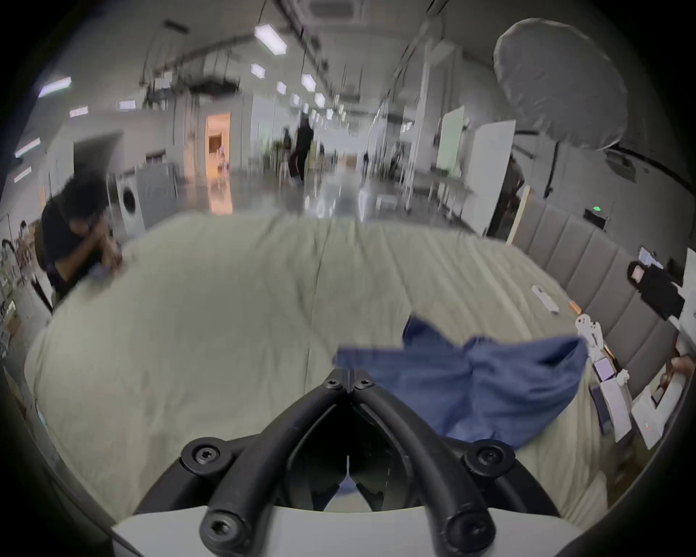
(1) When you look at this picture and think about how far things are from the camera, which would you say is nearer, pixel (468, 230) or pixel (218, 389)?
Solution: pixel (218, 389)
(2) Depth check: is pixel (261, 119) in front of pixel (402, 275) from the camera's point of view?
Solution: nope
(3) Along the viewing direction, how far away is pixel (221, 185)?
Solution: 3.57 m
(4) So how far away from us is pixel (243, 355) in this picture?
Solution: 0.28 m
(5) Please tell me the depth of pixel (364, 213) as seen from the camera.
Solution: 2.51 m
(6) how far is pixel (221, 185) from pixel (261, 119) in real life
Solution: 3.10 m
